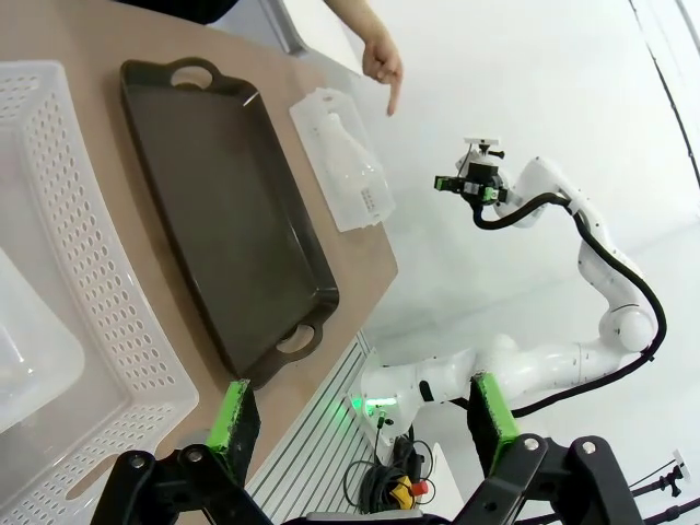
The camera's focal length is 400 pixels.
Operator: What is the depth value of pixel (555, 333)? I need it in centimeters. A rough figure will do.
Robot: Pixel (555, 333) sits about 170 centimeters away.
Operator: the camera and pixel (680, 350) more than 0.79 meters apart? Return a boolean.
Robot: true
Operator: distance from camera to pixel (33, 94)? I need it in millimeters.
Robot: About 215 millimeters.
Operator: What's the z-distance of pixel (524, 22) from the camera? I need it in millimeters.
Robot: I'd say 1254 millimeters.
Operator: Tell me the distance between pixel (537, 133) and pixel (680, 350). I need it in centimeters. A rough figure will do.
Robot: Around 124 centimeters.
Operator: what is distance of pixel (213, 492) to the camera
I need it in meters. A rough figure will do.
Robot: It's 0.08 meters away.
